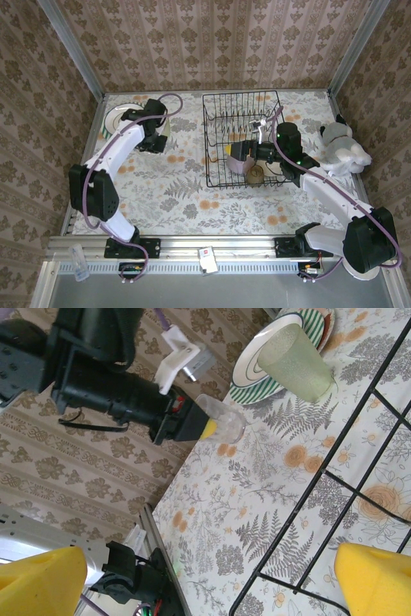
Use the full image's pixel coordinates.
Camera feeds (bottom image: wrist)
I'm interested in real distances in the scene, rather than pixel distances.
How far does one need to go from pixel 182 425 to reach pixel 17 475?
1.859 ft

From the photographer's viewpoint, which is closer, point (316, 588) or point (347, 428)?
point (347, 428)

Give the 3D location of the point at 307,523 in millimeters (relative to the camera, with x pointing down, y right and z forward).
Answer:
(84, 135, 336)

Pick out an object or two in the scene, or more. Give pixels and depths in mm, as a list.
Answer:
- striped plate (258, 392): 535 mm
- pale green tumbler (294, 352): 358 mm

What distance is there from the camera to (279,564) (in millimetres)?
341

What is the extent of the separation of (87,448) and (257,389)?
1.574 feet

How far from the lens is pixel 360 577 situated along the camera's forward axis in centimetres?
8.0

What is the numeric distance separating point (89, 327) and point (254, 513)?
13.45 inches

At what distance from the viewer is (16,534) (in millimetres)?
362

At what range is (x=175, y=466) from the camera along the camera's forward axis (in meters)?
0.806

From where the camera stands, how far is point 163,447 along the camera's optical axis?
0.774 m

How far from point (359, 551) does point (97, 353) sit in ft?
0.881

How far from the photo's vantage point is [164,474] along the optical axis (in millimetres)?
800

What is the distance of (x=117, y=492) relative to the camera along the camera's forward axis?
0.761 meters

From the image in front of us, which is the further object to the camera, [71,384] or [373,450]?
[373,450]

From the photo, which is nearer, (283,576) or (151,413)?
(151,413)

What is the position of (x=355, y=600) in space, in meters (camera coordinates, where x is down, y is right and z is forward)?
(0.047, 0.050, 0.083)

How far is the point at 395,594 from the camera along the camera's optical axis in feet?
0.217
